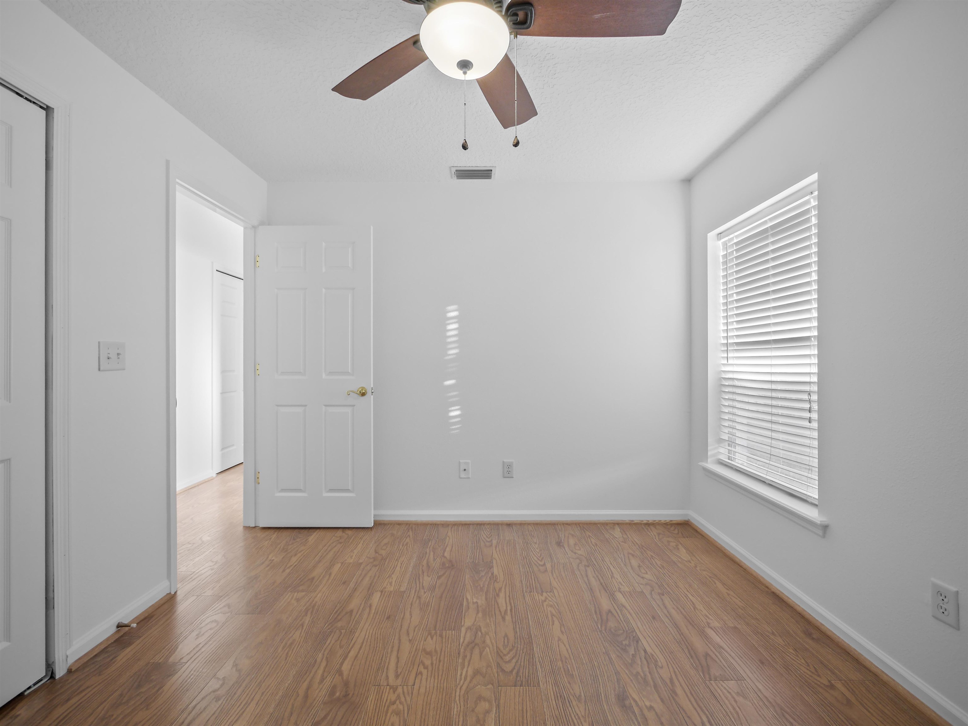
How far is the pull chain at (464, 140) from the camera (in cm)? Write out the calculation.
Edges: (465, 78), (465, 150)
Physical size ≈ 21.0 cm
Apparent size = 150 − 78 = 72 px
Focal length ≈ 390 px
Distance = focal length × physical size ÷ apparent size = 390 × 21.0 ÷ 72 = 113.8 cm
